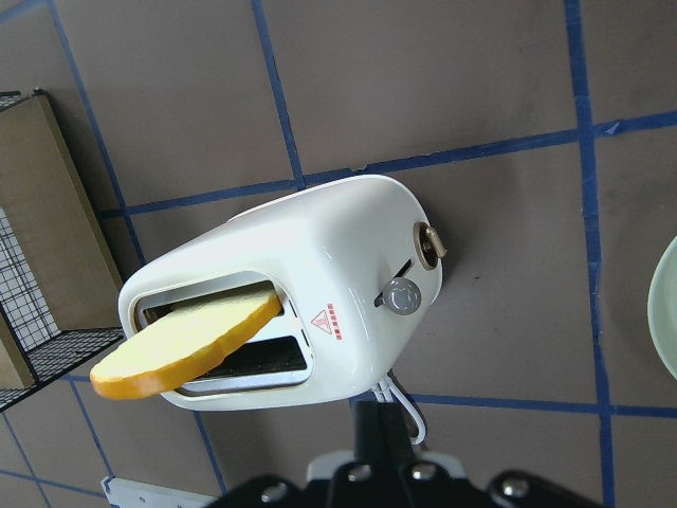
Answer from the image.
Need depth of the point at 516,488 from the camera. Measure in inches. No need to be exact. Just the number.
4

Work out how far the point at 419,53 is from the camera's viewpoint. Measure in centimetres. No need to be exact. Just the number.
39

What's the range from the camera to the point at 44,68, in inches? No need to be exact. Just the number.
22

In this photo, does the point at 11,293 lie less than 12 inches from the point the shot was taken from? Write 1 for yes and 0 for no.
0

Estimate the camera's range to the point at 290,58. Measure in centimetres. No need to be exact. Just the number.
43

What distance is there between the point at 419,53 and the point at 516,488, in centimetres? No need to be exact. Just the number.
35

